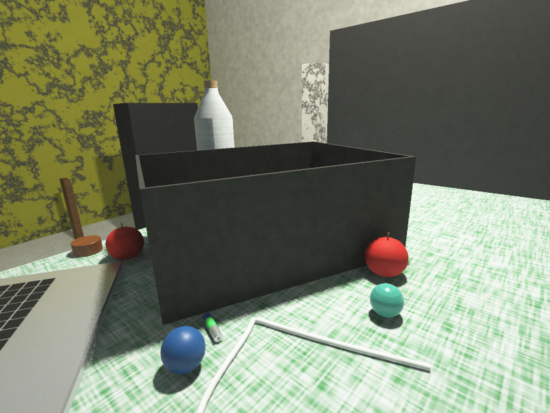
* **the battery near [212, 327] distance to camera:** 34.1 cm
* **the ball near [183, 350] distance to camera:** 27.7 cm
* **point [368, 175] distance to camera:** 43.6 cm
* **point [526, 239] distance to camera:** 56.2 cm
* **point [292, 179] distance to camera:** 38.4 cm
* **point [427, 314] distance to camera:** 36.7 cm
* **point [317, 155] z distance from camera:** 71.4 cm
